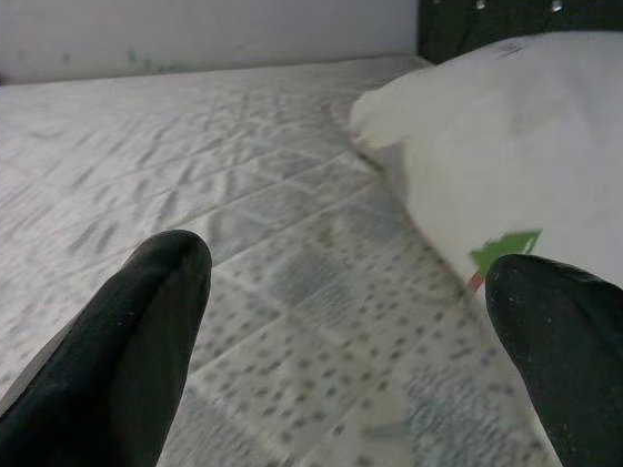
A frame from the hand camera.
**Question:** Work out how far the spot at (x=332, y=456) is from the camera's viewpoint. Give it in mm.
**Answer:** 254 mm.

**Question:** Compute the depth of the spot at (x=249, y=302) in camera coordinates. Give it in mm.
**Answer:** 377 mm.

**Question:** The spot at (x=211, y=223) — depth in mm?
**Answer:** 502 mm.

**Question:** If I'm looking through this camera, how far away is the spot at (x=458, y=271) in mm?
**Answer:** 310 mm.

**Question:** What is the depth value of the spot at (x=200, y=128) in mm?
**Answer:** 813 mm.

